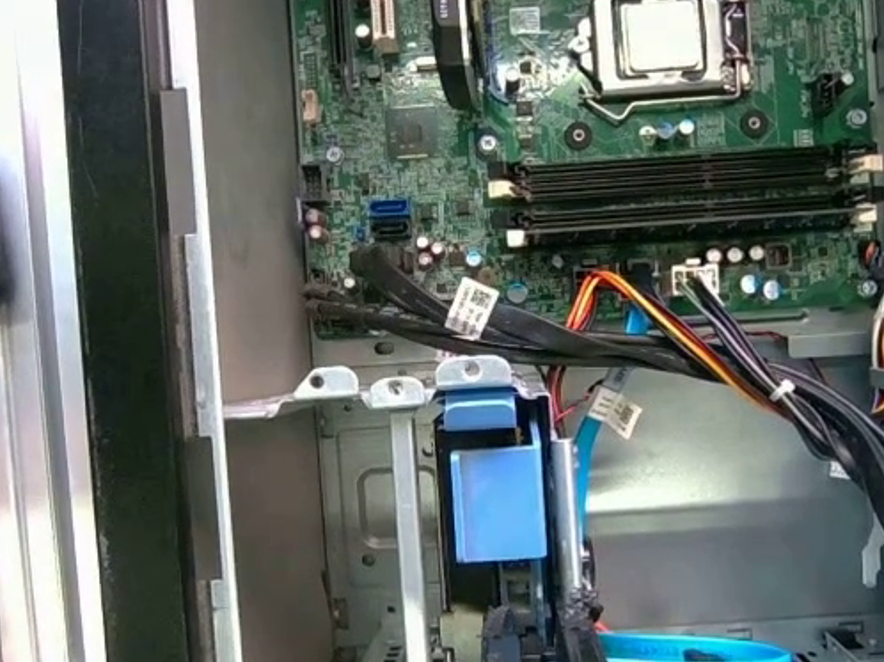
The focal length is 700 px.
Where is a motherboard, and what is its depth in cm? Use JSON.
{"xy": [538, 109], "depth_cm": 30.2}
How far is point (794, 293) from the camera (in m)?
0.301
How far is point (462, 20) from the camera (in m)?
0.234
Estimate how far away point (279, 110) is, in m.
0.284
